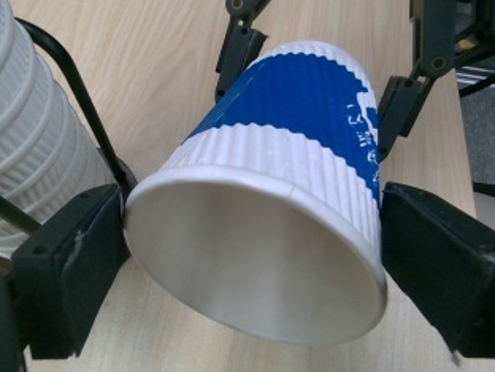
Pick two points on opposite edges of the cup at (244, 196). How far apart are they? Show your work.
Physical span ≈ 6.1 cm
Edges: (127, 203), (377, 189)
Span in the image = √((377 − 127)² + (203 − 189)²) = 250 px
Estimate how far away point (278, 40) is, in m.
0.330
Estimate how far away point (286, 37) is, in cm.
33.2
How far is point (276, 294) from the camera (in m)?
0.107
